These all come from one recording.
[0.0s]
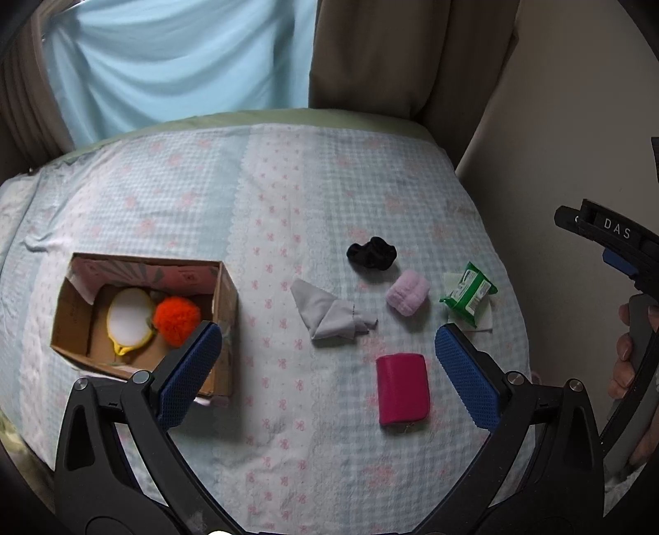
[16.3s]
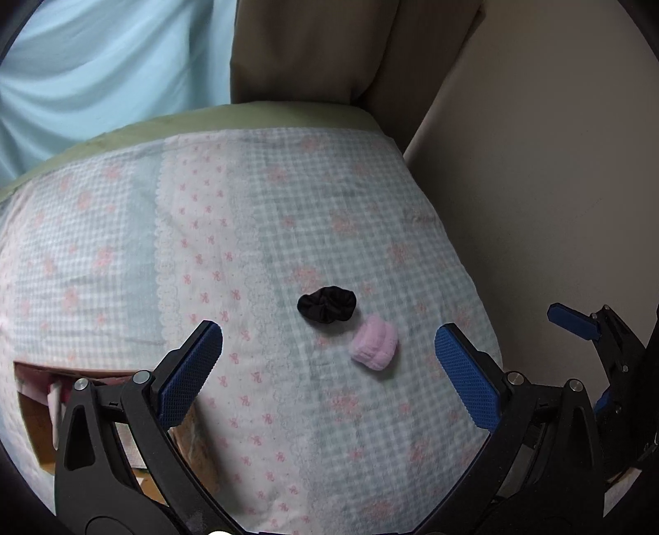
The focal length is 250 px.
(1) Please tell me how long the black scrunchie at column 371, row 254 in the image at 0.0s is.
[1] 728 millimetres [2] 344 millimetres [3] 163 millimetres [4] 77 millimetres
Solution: [4]
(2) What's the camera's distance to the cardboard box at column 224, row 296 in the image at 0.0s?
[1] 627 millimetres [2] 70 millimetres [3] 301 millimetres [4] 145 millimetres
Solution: [3]
